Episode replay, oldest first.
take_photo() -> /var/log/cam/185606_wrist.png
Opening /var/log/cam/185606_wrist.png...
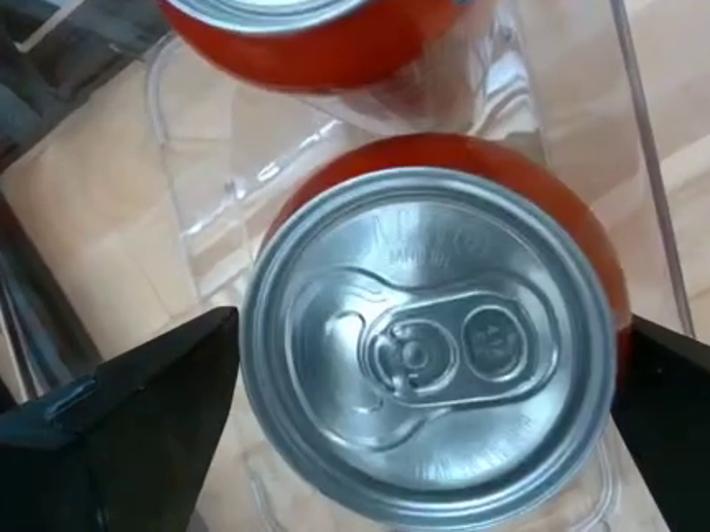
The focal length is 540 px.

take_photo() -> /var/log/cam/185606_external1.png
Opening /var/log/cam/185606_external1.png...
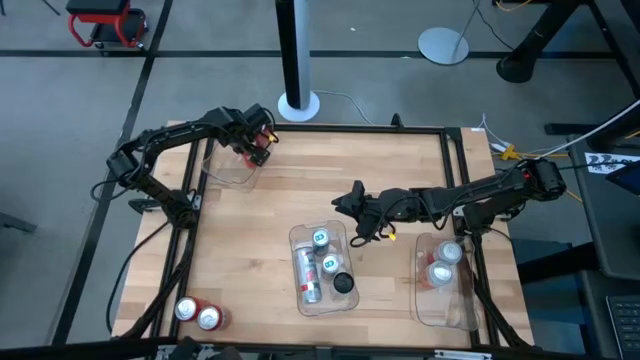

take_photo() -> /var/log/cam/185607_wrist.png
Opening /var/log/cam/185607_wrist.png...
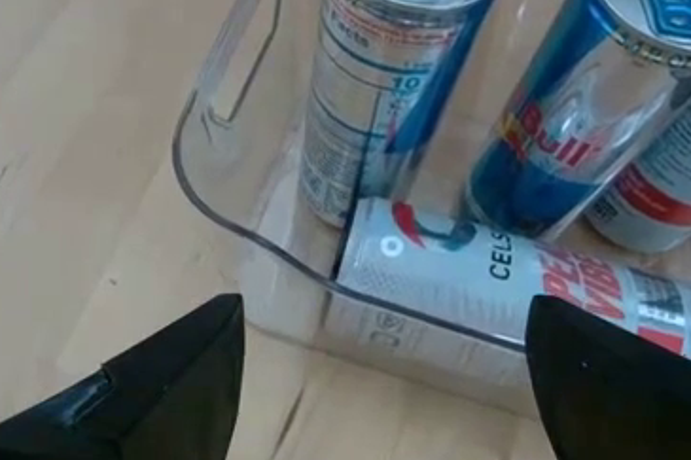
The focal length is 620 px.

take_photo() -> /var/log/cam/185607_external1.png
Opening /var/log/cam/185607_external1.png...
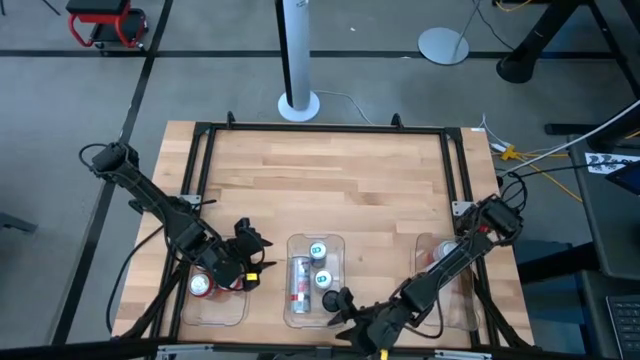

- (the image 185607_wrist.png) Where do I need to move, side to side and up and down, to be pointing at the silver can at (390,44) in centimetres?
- Right 1.4 cm, then up 4.1 cm.
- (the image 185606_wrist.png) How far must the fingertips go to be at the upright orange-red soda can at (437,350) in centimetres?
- 2.6 cm.
